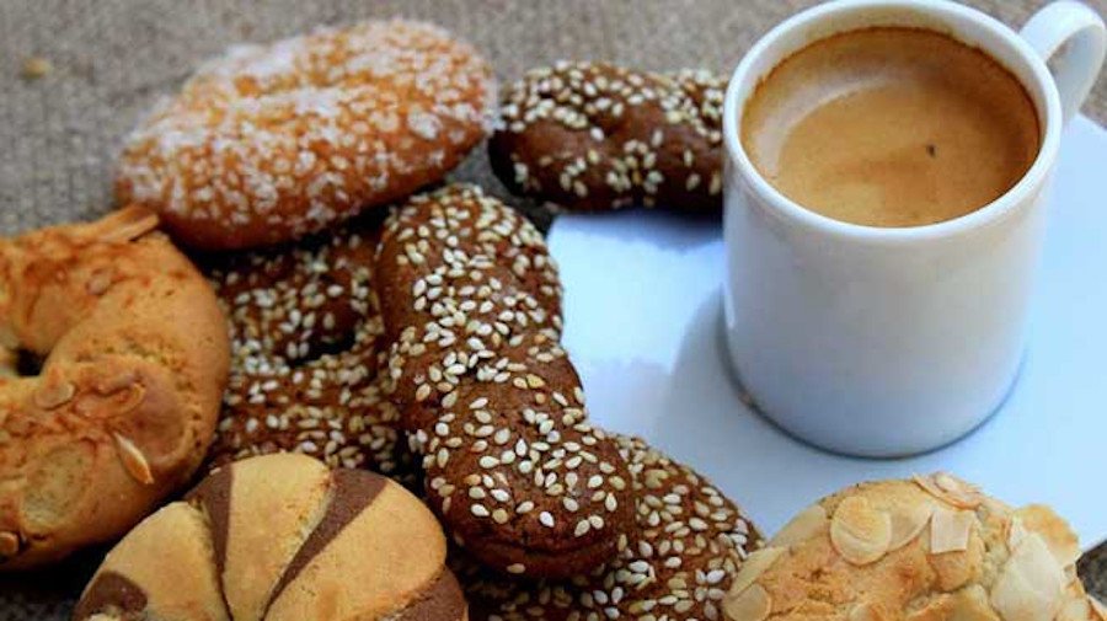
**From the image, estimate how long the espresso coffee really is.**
0.054 m

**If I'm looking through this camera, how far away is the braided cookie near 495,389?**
0.449 m

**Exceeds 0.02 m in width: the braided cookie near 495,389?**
yep

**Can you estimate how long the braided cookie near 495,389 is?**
0.072 m

